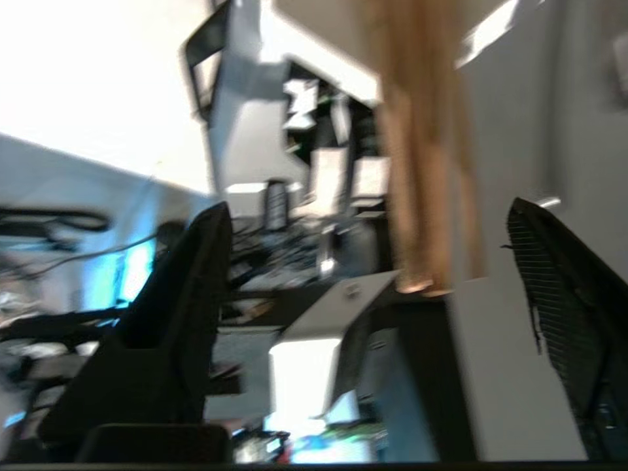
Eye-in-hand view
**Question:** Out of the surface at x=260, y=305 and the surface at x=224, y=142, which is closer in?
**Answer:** surface at x=260, y=305

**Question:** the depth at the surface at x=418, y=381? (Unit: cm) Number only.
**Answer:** 30.9

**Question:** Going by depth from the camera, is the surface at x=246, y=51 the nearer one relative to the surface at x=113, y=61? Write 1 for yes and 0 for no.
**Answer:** 1

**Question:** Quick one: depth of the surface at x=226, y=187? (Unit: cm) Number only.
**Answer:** 76.5

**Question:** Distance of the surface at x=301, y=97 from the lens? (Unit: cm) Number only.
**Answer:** 64.9

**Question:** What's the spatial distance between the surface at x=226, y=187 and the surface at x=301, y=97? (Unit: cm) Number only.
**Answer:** 21.8

